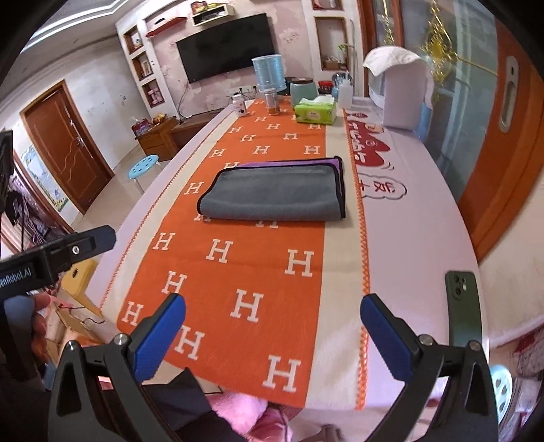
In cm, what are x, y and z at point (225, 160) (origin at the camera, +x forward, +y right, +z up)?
(58.4, -14.2, 21.9)

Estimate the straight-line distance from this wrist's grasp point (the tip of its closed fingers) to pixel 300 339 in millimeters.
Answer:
173

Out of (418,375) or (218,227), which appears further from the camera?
(218,227)

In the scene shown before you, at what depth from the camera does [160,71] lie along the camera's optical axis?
173.1cm

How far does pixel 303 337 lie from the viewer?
0.850 feet

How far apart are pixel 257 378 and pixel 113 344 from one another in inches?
9.05

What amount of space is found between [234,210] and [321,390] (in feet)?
1.14

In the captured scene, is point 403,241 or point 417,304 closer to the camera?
point 417,304

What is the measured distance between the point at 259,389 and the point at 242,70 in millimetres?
2604

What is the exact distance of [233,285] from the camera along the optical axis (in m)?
0.33

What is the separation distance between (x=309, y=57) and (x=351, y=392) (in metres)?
2.46

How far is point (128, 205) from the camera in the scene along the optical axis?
198.7cm

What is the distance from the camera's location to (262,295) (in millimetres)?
309

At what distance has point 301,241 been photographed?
358mm

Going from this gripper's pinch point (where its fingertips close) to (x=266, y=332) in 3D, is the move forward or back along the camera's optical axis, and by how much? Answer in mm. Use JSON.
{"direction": "forward", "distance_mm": 143}

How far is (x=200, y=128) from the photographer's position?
2.10m

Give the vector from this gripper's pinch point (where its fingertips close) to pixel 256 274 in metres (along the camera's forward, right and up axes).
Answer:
(0.205, -0.028, -0.030)

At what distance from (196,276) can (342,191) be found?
0.33 m

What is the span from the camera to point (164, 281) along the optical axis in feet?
1.16

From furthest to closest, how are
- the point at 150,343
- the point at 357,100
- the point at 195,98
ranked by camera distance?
1. the point at 195,98
2. the point at 357,100
3. the point at 150,343

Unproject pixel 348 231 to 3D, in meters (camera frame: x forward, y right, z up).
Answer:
(0.355, 0.135, 0.005)

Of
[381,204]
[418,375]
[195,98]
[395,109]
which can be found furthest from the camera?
[195,98]

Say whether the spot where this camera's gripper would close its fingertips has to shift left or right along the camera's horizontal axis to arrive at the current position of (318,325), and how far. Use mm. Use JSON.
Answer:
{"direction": "right", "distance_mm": 62}

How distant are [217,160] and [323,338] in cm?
54.8

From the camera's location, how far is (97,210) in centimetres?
216.4

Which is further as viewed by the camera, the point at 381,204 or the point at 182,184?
the point at 182,184

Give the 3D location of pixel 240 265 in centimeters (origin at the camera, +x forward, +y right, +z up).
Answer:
(34.9, -5.4, -5.5)
